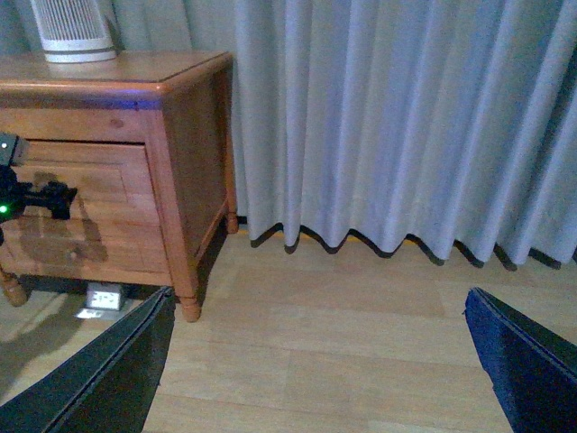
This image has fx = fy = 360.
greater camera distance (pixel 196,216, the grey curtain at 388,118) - the grey curtain at 388,118
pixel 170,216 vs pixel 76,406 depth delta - 0.57 metres
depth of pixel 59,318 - 0.80 metres
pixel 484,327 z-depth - 0.09 metres
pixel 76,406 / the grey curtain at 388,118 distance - 0.87 metres
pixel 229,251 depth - 1.01 metres
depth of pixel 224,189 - 0.96 metres
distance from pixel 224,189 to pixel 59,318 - 0.49 metres
